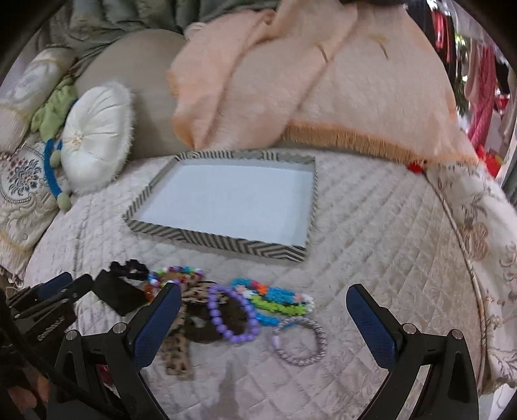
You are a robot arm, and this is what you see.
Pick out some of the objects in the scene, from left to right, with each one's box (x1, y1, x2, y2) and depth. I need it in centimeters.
- black scrunchie: [110, 259, 149, 281], 25.9 cm
- striped shallow box: [122, 150, 317, 262], 25.0 cm
- multicolored bead bracelet: [144, 266, 204, 301], 25.3 cm
- leopard print scrunchie: [160, 273, 246, 379], 16.5 cm
- purple bead bracelet: [207, 285, 260, 344], 19.7 cm
- multicolored bead bracelet: [232, 278, 314, 310], 22.0 cm
- grey braided bracelet: [272, 316, 327, 367], 18.6 cm

